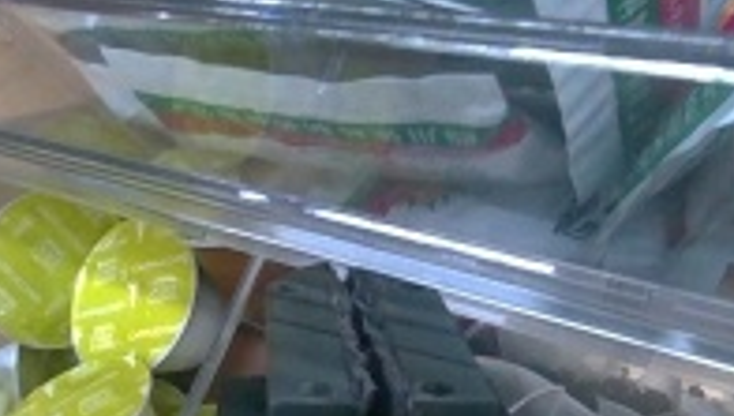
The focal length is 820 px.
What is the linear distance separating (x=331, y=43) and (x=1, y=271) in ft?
0.61

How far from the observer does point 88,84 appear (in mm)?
112

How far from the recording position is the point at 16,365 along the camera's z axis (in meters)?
0.25

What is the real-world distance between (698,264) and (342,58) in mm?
76

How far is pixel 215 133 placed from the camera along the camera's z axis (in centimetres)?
11.2

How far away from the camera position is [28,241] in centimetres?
24.6

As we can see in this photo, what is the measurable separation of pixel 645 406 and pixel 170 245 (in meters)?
0.14

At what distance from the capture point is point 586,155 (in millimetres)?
120

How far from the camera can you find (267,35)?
0.324 ft

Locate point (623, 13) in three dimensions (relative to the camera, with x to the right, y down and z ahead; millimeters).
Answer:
(31, -24, 107)

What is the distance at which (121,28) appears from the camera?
0.366ft

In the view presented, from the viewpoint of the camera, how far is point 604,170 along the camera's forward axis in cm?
12.4

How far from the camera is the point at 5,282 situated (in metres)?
0.24

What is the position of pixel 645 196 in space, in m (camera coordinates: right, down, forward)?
(0.040, -0.001, 0.125)

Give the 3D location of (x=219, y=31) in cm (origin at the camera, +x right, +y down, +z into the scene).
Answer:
(-1.9, -2.2, 10.2)

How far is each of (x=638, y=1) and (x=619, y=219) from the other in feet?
0.12
